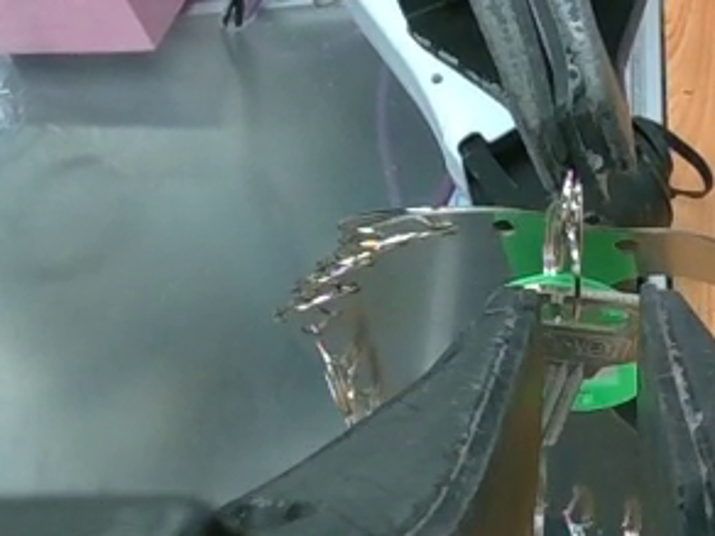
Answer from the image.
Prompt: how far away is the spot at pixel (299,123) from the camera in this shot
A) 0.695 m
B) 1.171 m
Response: A) 0.695 m

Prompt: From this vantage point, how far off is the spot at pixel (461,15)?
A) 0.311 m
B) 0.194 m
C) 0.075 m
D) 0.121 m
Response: B) 0.194 m

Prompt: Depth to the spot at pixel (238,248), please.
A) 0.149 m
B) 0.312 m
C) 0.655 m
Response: C) 0.655 m

